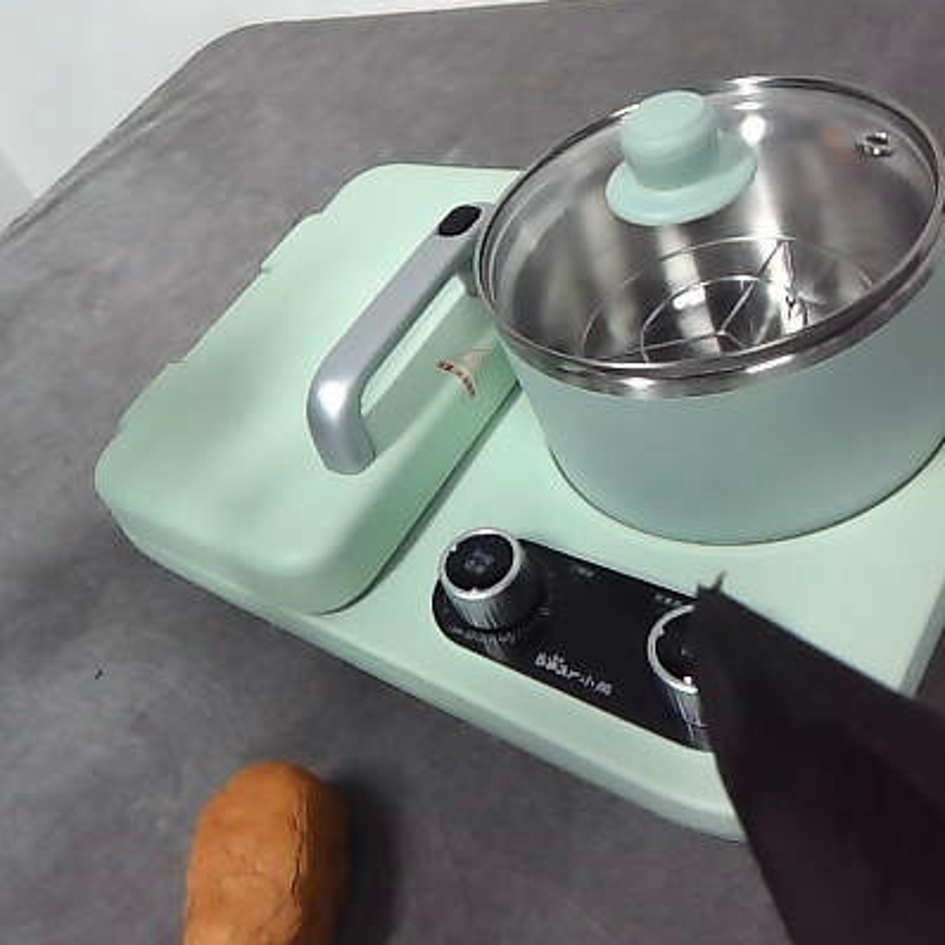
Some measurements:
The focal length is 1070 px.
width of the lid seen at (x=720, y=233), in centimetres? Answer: It measures about 9.6 centimetres.
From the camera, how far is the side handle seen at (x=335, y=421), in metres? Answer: 0.431 metres from the camera.
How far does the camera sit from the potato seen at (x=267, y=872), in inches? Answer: The depth is 15.0 inches.
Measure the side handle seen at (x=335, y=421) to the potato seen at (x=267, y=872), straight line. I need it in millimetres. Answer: About 167 millimetres, straight-line.
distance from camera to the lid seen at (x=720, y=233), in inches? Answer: That's 14.0 inches.
